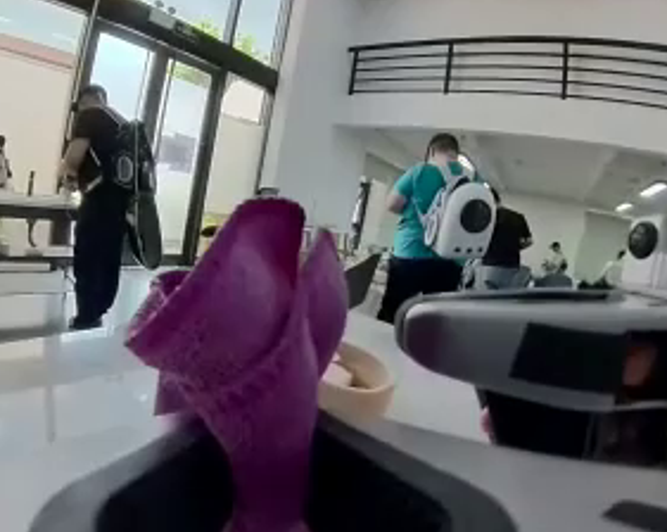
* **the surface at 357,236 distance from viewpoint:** 7.06 meters
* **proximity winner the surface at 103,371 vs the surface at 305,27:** The surface at 103,371
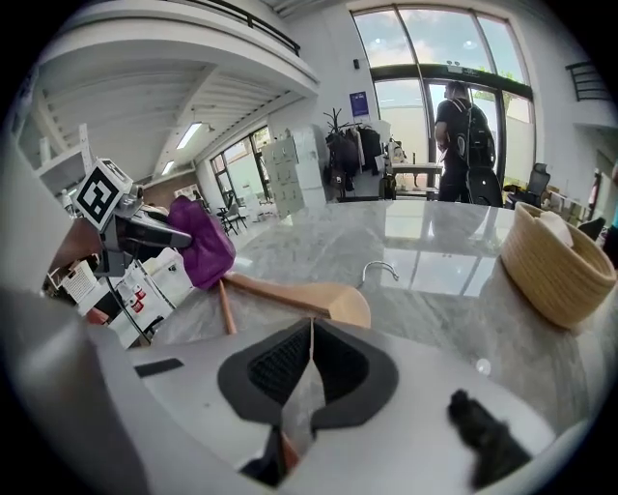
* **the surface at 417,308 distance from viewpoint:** 0.14 meters
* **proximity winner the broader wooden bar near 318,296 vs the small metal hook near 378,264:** The broader wooden bar
